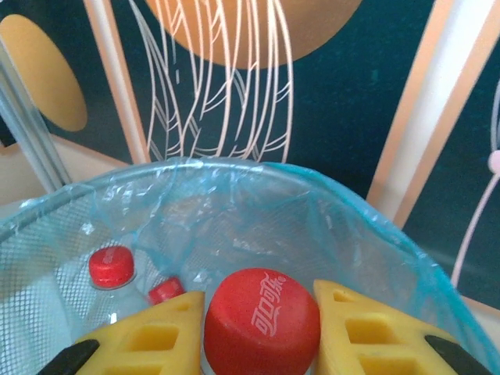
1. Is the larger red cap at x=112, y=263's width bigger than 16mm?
Yes.
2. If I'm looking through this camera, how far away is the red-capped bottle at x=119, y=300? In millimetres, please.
About 241mm.
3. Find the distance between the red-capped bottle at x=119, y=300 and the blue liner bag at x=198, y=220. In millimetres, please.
About 88mm.
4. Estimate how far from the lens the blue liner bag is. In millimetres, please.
About 247mm.
